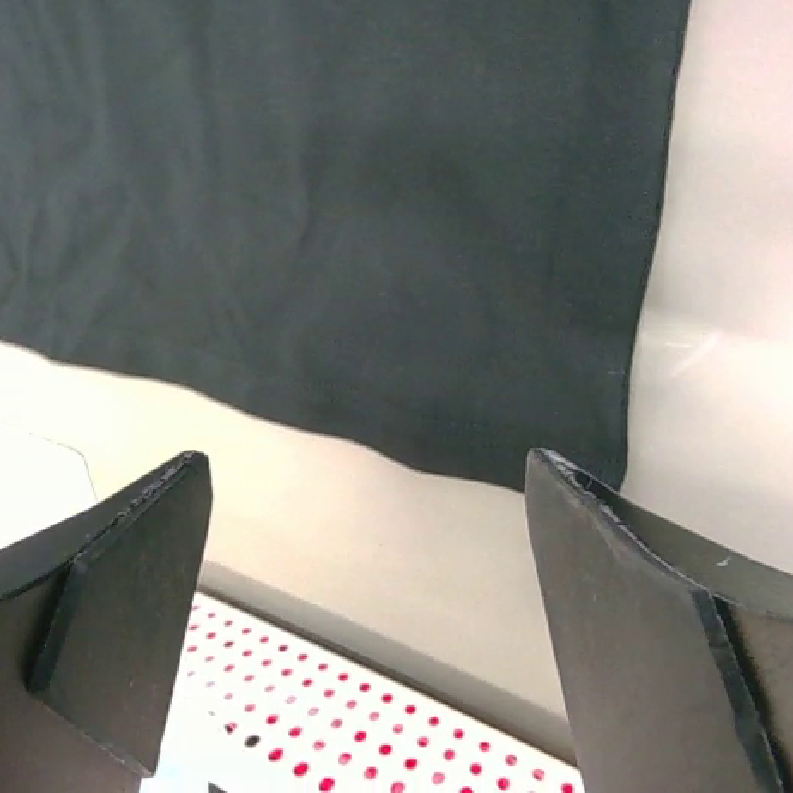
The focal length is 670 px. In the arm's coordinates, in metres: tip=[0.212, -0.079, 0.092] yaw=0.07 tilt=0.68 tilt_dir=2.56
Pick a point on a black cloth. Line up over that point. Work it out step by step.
Black cloth: at (349, 205)
Going straight down, the gripper lands at: (503, 346)
Error right in the image ≈ -0.056 m
Error up in the image ≈ 0.037 m
Image right, in the arm's axes = (cos(yaw), sin(yaw)) = (cos(0.07), sin(0.07)) = (0.998, 0.070)
Image up, in the arm's axes = (-sin(yaw), cos(yaw)) = (-0.070, 0.998)
Move = error right × image right + error up × image up = -0.056 × (0.998, 0.070) + 0.037 × (-0.070, 0.998) = (-0.058, 0.033) m
New position = tip + move = (0.212, -0.079) + (-0.058, 0.033) = (0.154, -0.046) m
Length of the move = √((-0.058)² + 0.033²) = 0.067 m
Lined up before moving (within 0.02 m)? 0.067 ≥ 0.02, so no
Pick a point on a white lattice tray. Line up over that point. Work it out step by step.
White lattice tray: at (273, 714)
Going straight down, the gripper lands at: (503, 346)
Error right in the image ≈ -0.069 m
Error up in the image ≈ -0.174 m
Image right, in the arm's axes = (cos(yaw), sin(yaw)) = (cos(0.07), sin(0.07)) = (0.998, 0.070)
Image up, in the arm's axes = (-sin(yaw), cos(yaw)) = (-0.070, 0.998)
Move = error right × image right + error up × image up = -0.069 × (0.998, 0.070) + (-0.174) × (-0.070, 0.998) = (-0.057, -0.178) m
New position = tip + move = (0.212, -0.079) + (-0.057, -0.178) = (0.155, -0.257) m
Length of the move = √((-0.057)² + (-0.178)²) = 0.187 m
Lined up before moving (within 0.02 m)? 0.187 ≥ 0.02, so no
